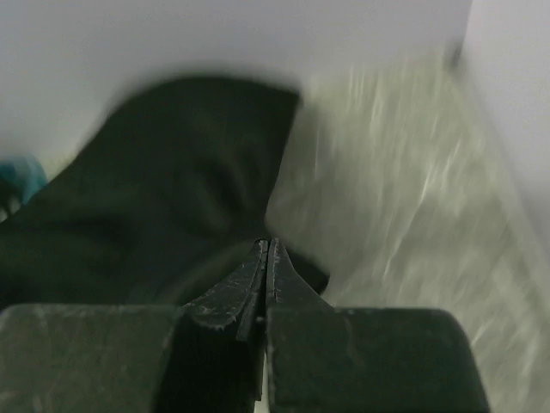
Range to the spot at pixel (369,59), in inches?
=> 24.0 inches
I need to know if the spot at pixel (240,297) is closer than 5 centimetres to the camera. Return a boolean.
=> False
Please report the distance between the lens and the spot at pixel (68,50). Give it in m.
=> 0.550 metres
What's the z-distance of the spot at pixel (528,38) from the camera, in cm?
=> 40.3 centimetres
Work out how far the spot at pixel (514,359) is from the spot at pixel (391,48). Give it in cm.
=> 50.6 centimetres
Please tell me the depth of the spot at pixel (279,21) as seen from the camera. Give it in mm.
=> 533 millimetres
